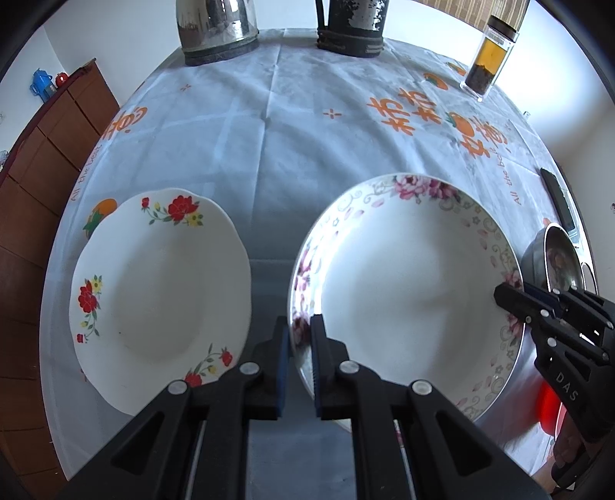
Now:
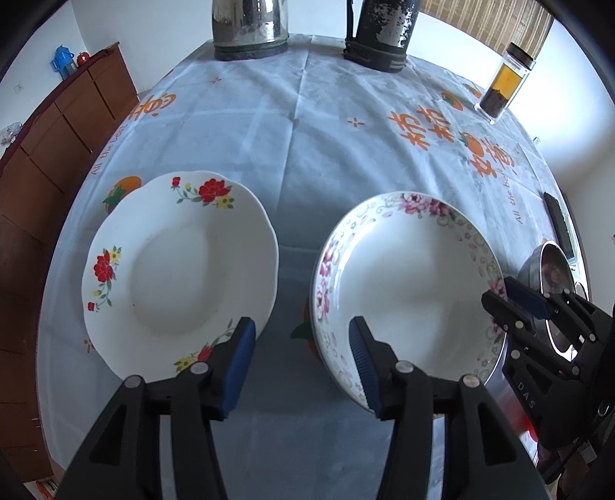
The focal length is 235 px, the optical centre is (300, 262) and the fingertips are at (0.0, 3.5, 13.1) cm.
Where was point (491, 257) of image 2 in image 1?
[504, 244]
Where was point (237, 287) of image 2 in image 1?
[215, 309]
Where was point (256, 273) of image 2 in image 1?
[231, 293]
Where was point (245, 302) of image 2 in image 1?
[223, 325]
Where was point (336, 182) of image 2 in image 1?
[314, 183]
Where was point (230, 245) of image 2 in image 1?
[204, 265]
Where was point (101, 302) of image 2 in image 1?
[89, 332]
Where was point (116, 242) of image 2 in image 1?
[96, 271]
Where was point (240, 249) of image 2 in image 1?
[213, 268]
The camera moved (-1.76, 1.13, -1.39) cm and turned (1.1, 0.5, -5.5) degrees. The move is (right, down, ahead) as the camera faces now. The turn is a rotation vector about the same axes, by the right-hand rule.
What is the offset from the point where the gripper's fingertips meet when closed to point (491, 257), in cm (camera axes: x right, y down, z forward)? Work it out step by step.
Match in image 1: (504, 244)
Lens distortion: too large to triangulate
Depth by eye ≈ 15.9 cm
Right of the camera ≈ 17.0 cm
Down from the camera ≈ -0.5 cm
From the fingertips = (right, down, depth) - fingertips = (17.0, -0.5, 15.9) - (0.0, 3.5, 13.1) = (17.0, -4.0, 2.8) cm
Between the fingers? no
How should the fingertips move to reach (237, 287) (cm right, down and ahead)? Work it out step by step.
Match in image 1: (215, 309)
Lens distortion: too large to triangulate
Depth by eye ≈ 16.6 cm
Right of the camera ≈ -4.6 cm
Down from the camera ≈ 1.8 cm
From the fingertips = (right, down, depth) - fingertips = (-4.6, 1.8, 16.6) - (0.0, 3.5, 13.1) = (-4.6, -1.7, 3.5) cm
Between the fingers? no
